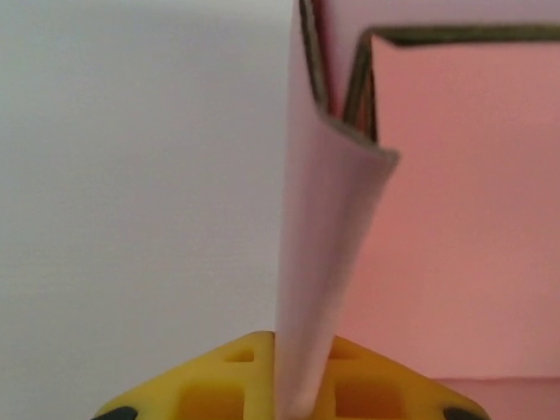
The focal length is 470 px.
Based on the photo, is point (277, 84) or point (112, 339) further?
point (277, 84)

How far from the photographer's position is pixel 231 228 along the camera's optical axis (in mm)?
274

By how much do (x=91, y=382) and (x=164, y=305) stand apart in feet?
0.155

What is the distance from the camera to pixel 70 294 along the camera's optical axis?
0.227m

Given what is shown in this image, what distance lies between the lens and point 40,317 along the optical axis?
0.219 metres

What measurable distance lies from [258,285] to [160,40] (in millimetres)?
175

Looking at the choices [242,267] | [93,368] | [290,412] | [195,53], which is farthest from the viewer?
[195,53]

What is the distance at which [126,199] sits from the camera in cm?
25.7

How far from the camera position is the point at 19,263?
0.734 ft

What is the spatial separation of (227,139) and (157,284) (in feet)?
0.339

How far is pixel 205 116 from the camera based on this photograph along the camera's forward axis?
11.75 inches

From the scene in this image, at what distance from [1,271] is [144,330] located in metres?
0.071

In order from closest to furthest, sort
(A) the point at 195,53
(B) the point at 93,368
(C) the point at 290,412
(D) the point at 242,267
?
(C) the point at 290,412
(B) the point at 93,368
(D) the point at 242,267
(A) the point at 195,53

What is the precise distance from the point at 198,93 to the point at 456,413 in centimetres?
27.3

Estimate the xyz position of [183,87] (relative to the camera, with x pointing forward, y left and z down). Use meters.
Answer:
(0.301, 0.063, -0.080)

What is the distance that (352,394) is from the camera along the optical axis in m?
0.073

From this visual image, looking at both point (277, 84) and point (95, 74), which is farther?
point (277, 84)

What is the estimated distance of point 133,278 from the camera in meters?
0.242

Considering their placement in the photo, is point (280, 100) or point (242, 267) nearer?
point (242, 267)

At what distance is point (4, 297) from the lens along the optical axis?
0.216 m

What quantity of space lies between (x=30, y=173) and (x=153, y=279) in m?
0.084

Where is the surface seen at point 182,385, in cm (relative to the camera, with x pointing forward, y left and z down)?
(7.2, 1.5, 2.6)

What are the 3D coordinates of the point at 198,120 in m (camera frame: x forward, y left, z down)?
(0.295, 0.052, -0.057)
